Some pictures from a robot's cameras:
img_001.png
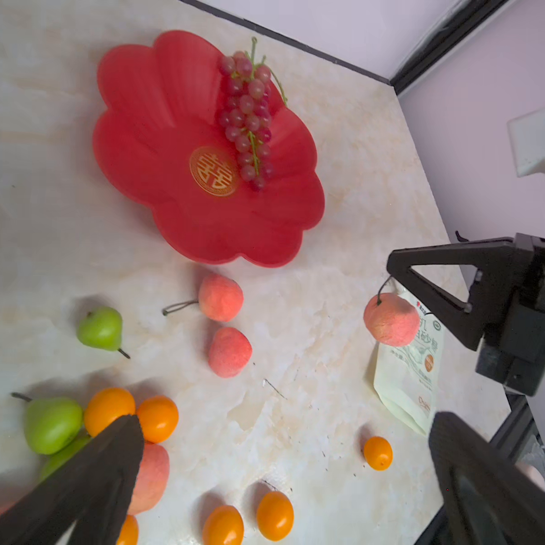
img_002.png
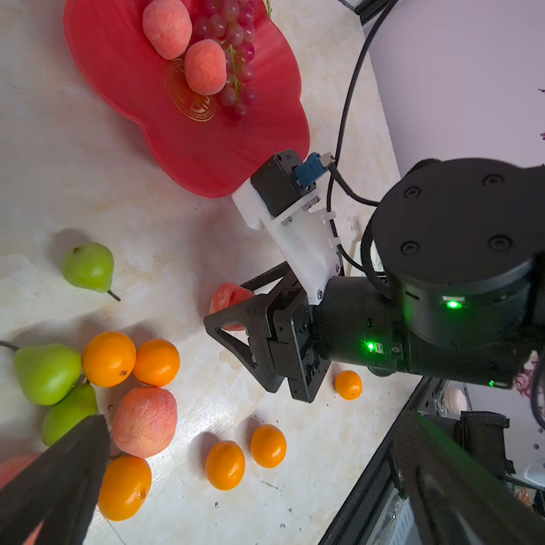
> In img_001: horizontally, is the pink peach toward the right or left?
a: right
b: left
a: right
